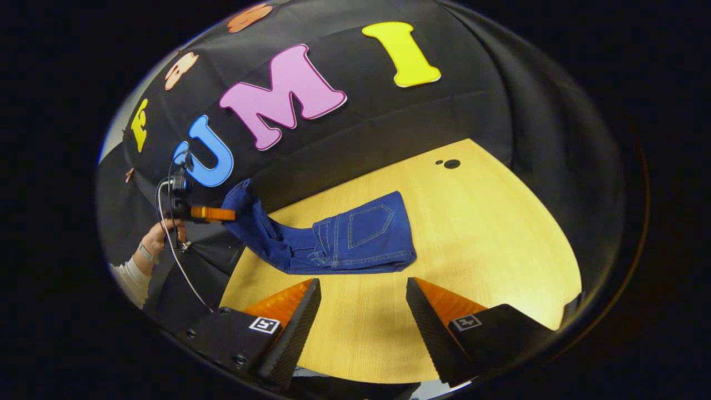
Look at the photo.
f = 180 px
<question>If I'm looking through this camera, how far away is the table @ 500,233?</question>
<answer>The table @ 500,233 sits about 11.0 in away.</answer>
<question>From the camera, how far is pixel 339,181?</question>
<answer>27.1 in.</answer>
<question>Is pixel 232,288 located more distant from the camera compared to pixel 264,100? (yes/no)</question>
<answer>Yes.</answer>
<question>Going by depth from the camera, is pixel 350,128 the nearer one relative to pixel 270,176? (yes/no)</question>
<answer>Yes.</answer>
<question>Depth estimate for pixel 267,199, please.</question>
<answer>28.3 in.</answer>
<question>Pixel 300,218 is how far from the camera?</question>
<answer>About 27.4 in from the camera.</answer>
